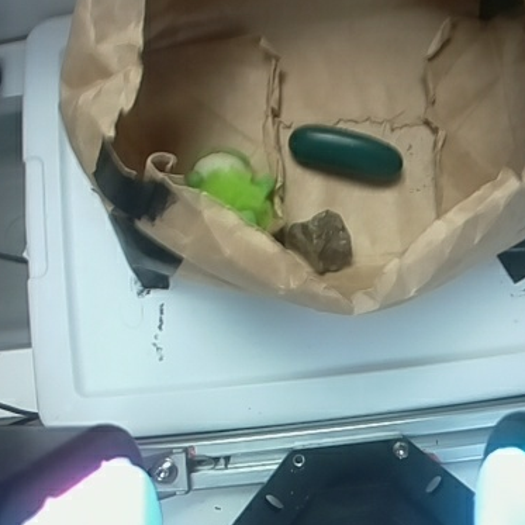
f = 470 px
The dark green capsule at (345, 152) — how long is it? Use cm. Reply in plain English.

At its longest, the dark green capsule at (345, 152) measures roughly 7.2 centimeters.

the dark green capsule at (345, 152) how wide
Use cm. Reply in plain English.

The dark green capsule at (345, 152) is roughly 2.7 centimeters across.

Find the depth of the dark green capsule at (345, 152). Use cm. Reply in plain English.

The camera is separated from the dark green capsule at (345, 152) by 28.5 centimeters.

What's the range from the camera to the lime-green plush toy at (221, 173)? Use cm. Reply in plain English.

The distance between the lens and the lime-green plush toy at (221, 173) is 26.1 centimeters.

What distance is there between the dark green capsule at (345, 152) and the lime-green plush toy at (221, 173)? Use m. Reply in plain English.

The Euclidean distance from the dark green capsule at (345, 152) to the lime-green plush toy at (221, 173) measures 0.079 meters.

